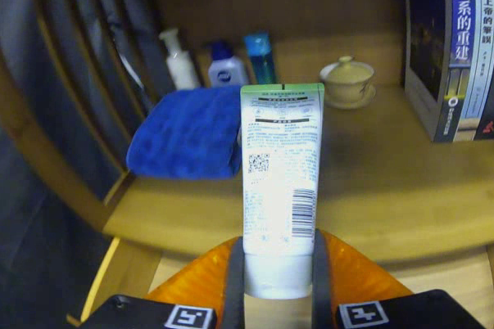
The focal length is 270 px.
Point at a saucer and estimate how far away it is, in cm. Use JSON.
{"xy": [351, 105], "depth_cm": 40.8}
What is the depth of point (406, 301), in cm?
6.1
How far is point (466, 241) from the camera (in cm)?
19.4
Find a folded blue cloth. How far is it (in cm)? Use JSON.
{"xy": [186, 133], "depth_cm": 35.7}
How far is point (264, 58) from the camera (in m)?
0.44
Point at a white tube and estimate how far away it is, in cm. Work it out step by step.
Location: (280, 170)
Opposite edges: (242, 191), (317, 191)
Size in the image = 317 - 242 = 75 px
Physical size ≈ 3.4 cm
Distance = focal length * physical size / size in the image = 270 * 3.4 / 75 = 12.2 cm
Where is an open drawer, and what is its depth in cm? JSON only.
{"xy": [452, 285], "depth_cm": 21.9}
